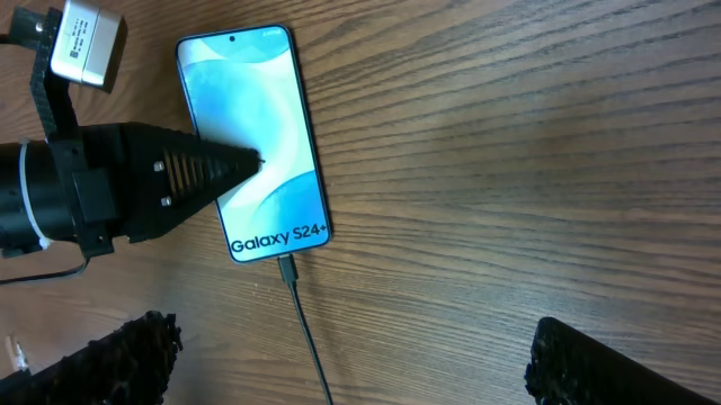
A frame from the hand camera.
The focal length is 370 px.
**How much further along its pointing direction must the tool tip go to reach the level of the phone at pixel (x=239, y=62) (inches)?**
7.2 inches.

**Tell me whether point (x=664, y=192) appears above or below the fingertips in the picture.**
Above.

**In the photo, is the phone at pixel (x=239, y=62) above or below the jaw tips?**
Above.

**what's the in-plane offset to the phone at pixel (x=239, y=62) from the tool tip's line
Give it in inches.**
Left 3.1 inches; up 2.2 inches.

